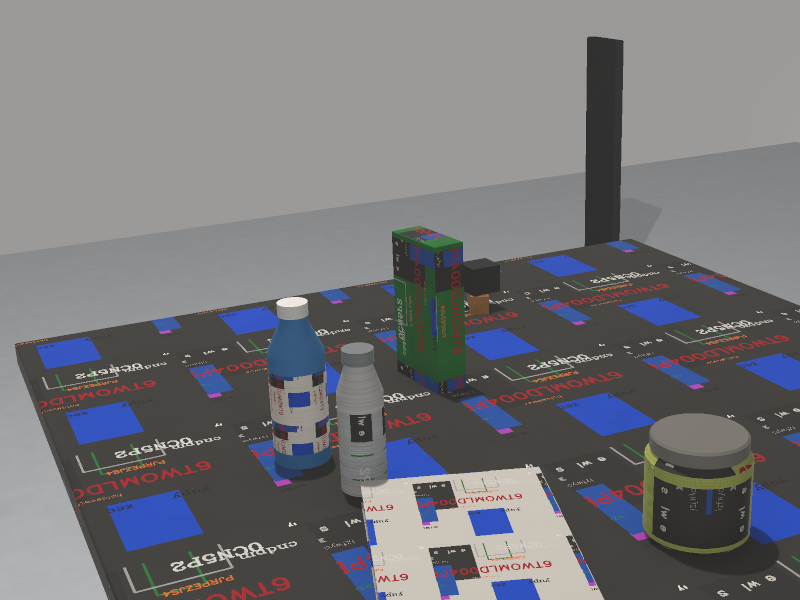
In this image, the depth of the block located at 481,277 is roughly 1.553 metres.
Of the point at 466,415 and the bottle located at 360,419, the shallower in depth is the bottle located at 360,419.
In this photo, of the point at 274,290 and the jar located at 698,484, the more distant one is the point at 274,290.
The camera is separated from the point at 520,558 by 0.939 metres.
The point at 25,509 is at a depth of 3.000 metres.
In the comparison between the point at 367,512 and the point at 453,322, the closer to the camera is the point at 367,512.
The direct distance between the block located at 481,277 and the bottle located at 360,419 works out to 0.525 metres.
The point at 94,491 has a depth from the camera of 1.125 metres.
